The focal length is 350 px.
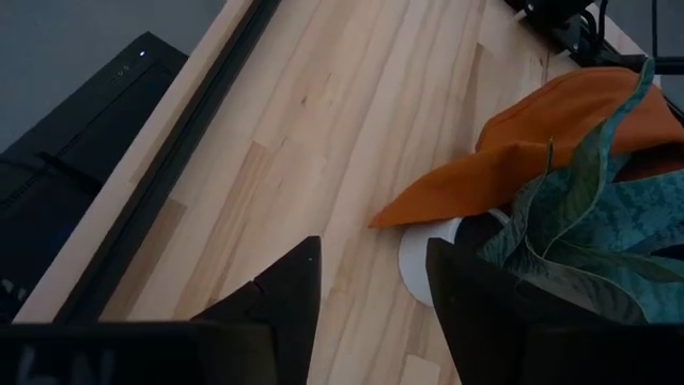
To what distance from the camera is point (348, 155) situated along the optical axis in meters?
0.341

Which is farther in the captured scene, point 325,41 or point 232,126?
point 325,41

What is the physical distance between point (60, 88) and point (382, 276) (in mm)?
1050

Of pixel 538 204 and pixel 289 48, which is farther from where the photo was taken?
pixel 289 48

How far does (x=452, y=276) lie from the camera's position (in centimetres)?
8.6

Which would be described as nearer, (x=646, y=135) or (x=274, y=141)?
(x=646, y=135)

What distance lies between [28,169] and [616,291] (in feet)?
2.127

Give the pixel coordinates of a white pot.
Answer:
[421, 262]

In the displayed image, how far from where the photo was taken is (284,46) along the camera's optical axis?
33.7 centimetres

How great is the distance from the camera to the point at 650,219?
21.6 cm

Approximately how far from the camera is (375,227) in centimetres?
32.7

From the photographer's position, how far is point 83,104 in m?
0.523

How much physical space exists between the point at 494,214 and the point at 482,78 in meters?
0.238

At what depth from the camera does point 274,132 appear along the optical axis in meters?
0.313

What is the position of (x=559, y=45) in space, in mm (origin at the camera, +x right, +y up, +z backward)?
(345, 241, -549)

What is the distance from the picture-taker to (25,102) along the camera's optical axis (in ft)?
2.878

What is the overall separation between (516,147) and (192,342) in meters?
0.258

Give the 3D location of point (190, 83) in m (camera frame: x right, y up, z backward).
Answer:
(-0.125, 0.091, -0.281)
